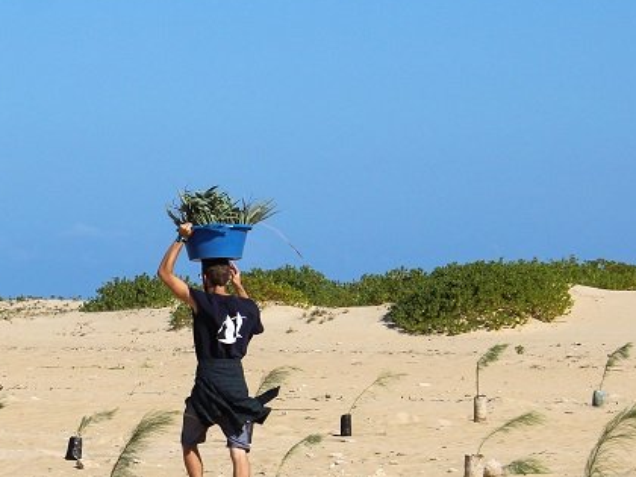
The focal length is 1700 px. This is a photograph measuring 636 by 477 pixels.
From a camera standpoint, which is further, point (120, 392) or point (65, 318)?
point (65, 318)

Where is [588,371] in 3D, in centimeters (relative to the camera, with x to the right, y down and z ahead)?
(407, 202, 2603)

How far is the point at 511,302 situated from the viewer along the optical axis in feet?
109

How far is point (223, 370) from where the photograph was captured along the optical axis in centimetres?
1117

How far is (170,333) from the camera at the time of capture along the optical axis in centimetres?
3391

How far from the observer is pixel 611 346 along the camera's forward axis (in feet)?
100

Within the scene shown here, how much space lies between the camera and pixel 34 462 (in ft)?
49.5

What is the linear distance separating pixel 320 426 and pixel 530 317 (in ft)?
51.6

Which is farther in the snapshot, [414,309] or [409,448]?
[414,309]

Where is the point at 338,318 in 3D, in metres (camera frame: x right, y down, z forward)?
(0.41, 1.63, 34.59)

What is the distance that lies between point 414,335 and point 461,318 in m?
1.12

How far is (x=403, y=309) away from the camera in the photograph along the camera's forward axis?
33450 mm

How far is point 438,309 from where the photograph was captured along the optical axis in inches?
1292

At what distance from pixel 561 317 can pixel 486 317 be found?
6.08 ft

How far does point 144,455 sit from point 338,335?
17087 millimetres

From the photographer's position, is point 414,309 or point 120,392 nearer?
point 120,392

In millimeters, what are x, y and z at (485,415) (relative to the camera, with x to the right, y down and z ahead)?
(1821, 1935, 18683)

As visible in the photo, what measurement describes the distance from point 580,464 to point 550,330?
58.1 feet

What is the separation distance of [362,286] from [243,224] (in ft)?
89.0

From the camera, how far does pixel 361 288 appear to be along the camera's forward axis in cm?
3806

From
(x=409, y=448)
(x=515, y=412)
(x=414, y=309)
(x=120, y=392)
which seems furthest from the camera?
(x=414, y=309)

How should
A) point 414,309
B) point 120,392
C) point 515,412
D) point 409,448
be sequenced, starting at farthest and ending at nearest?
point 414,309 > point 120,392 > point 515,412 > point 409,448

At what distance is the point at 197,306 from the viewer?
11.1 metres
